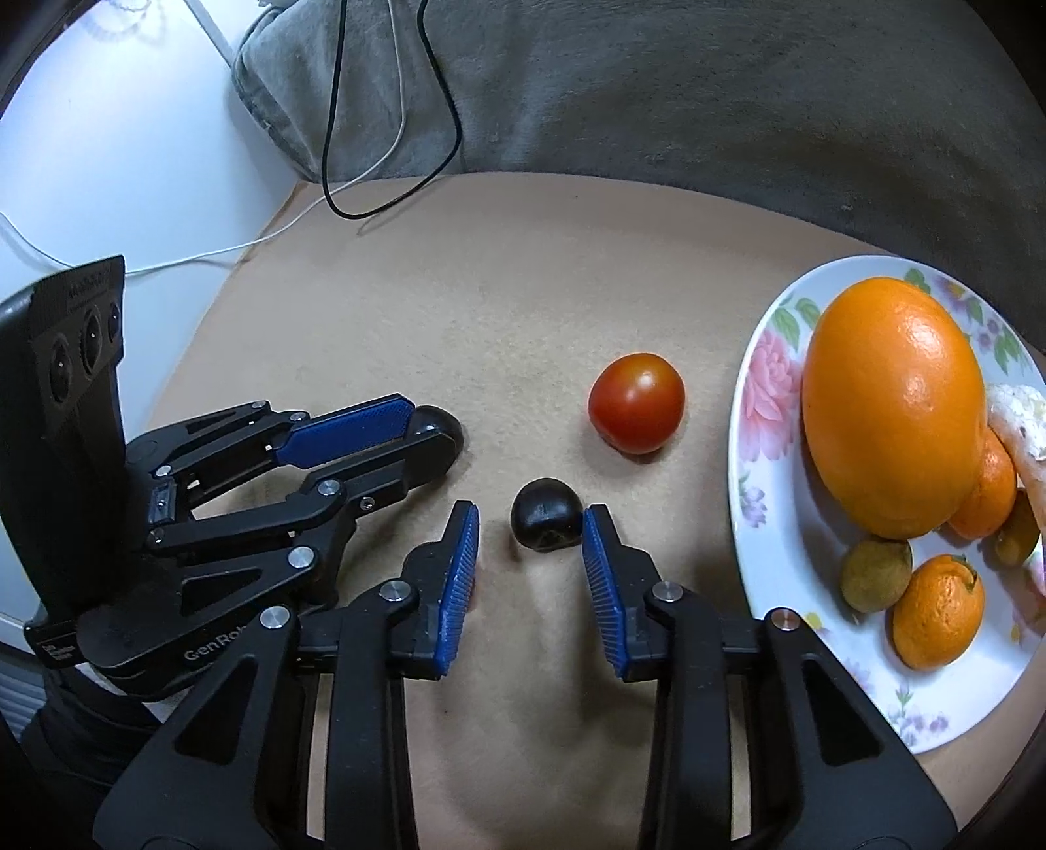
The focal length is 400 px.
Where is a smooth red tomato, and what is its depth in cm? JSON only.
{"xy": [637, 399], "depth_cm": 11.8}
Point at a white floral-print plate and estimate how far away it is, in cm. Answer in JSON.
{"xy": [793, 535], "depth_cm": 9.3}
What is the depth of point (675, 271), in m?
0.16
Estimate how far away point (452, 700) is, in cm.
11.2
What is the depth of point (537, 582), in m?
0.12
